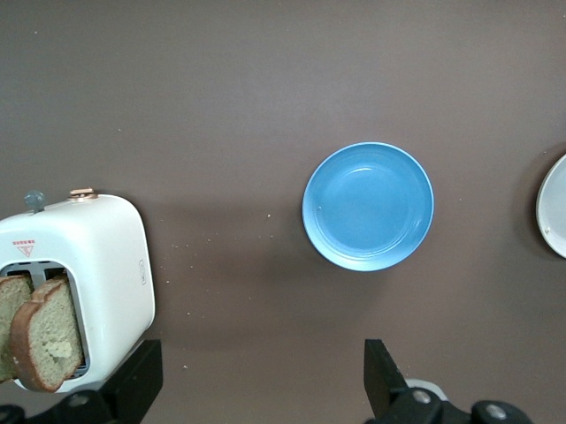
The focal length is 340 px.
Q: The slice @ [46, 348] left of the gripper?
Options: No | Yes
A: Yes
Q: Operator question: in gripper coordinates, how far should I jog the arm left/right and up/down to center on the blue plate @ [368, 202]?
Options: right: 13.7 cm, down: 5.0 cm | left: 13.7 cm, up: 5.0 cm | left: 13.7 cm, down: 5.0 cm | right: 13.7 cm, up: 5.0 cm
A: right: 13.7 cm, up: 5.0 cm
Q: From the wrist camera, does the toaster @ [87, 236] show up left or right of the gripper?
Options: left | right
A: left
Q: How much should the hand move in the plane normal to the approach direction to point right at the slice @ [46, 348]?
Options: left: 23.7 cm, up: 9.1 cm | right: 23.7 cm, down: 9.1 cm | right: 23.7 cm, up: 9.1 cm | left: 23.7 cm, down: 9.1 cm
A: left: 23.7 cm, down: 9.1 cm
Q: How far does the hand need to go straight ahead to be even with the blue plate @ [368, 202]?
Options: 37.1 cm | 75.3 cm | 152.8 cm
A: 37.1 cm
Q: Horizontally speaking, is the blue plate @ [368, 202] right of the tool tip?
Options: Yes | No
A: Yes
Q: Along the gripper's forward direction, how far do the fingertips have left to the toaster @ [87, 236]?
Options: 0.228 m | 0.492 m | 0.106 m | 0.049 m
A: 0.228 m
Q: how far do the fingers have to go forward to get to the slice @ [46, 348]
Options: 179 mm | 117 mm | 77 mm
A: 179 mm
